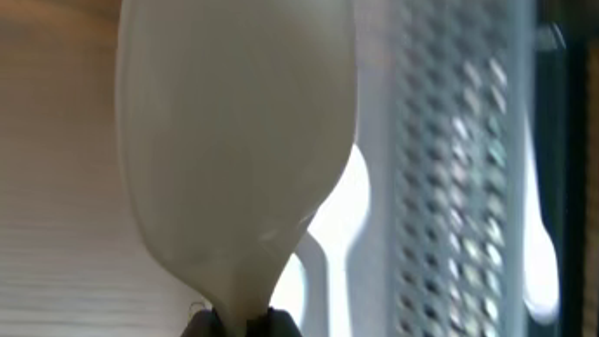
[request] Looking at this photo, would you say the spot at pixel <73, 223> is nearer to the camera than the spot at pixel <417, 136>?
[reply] yes
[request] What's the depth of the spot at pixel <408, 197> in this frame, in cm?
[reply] 32 cm
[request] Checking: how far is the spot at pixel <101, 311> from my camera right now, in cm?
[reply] 27 cm
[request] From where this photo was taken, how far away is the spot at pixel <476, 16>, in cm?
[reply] 27 cm
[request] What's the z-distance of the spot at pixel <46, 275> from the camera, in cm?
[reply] 26 cm
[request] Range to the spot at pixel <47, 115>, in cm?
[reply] 26 cm
